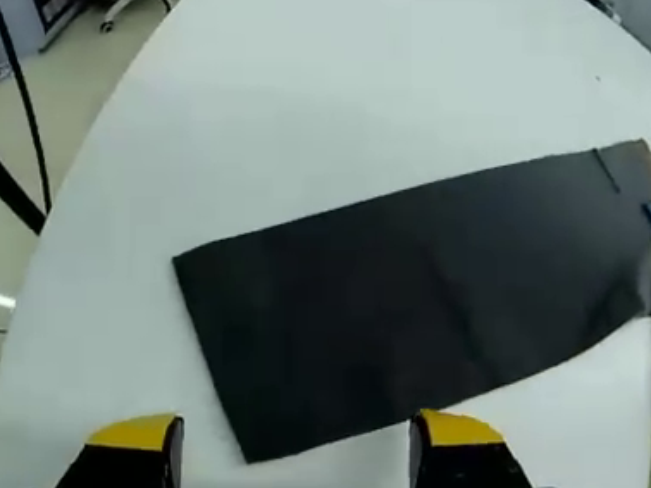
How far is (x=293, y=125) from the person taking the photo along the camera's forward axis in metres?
0.19

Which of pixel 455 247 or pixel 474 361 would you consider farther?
pixel 455 247

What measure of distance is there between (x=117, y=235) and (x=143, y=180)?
31 mm

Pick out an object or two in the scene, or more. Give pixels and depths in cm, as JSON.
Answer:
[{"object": "white table", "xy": [321, 68], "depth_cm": 21.7}]

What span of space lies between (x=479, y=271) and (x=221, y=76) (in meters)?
0.18

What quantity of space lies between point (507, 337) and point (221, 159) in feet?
0.54

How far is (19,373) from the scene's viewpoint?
0.11m

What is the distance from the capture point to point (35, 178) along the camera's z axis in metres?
0.96

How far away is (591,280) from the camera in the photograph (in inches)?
7.08

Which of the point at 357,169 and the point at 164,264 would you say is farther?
the point at 357,169

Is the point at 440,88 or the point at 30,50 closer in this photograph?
the point at 440,88

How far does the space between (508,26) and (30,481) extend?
1.773ft

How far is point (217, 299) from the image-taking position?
140 mm

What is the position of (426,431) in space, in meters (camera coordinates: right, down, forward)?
(0.030, 0.053, 0.092)

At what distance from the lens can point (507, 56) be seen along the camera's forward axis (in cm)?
28.5

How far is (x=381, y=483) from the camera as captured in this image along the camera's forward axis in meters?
0.12

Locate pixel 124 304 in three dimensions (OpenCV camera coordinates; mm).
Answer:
(-81, 24, 132)

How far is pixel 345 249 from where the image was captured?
0.527 ft
